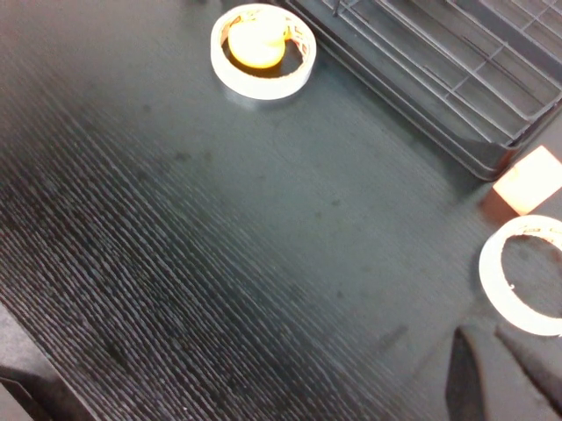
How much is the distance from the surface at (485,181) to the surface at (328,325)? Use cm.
19.4 cm
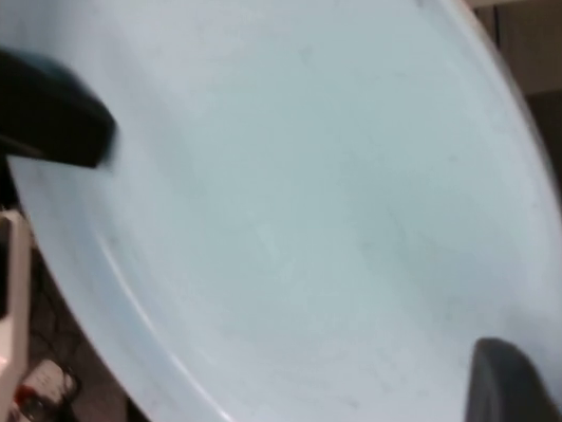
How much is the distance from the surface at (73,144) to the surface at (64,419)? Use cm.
37.7 cm
